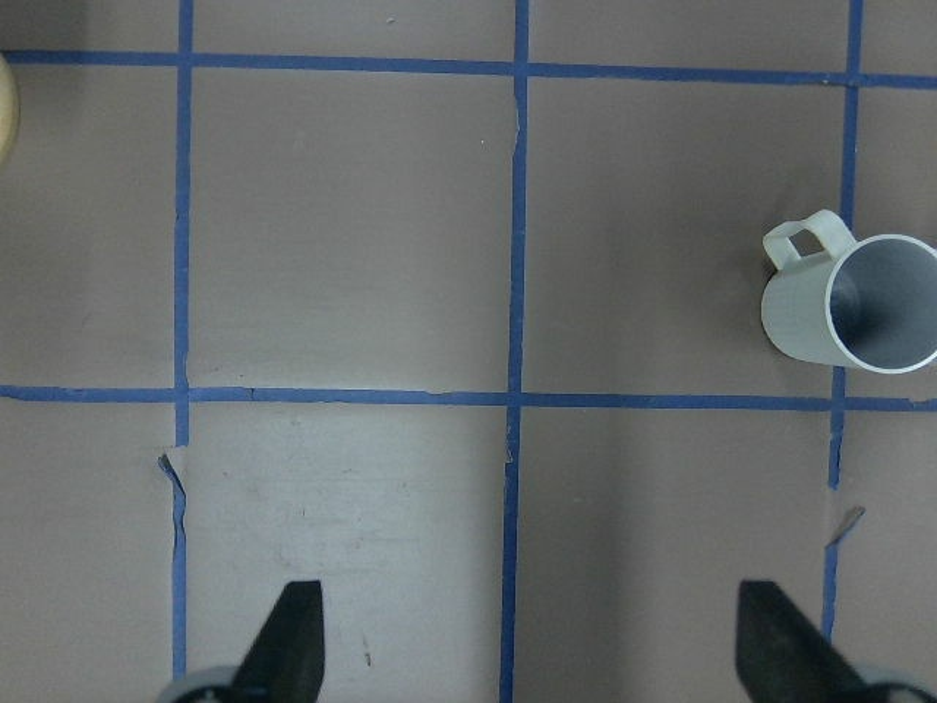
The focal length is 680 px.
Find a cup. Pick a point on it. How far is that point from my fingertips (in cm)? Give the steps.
Where the fingertips would meet: at (525, 597), depth ≈ 16.0 cm
Cup: at (844, 300), depth ≈ 50.0 cm
Forward = object depth − fingertip depth = 50.0 − 16.0 = 34.0 cm
Right of the fingertips ≈ 26.1 cm
Down from the fingertips ≈ -9.7 cm
Total distance = √(forward² + right² + down²) = √(34.0² + 26.1² + (-9.7)²) = 43.9 cm
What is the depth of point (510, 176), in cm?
49.2
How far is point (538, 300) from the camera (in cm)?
49.5
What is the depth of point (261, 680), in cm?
11.0
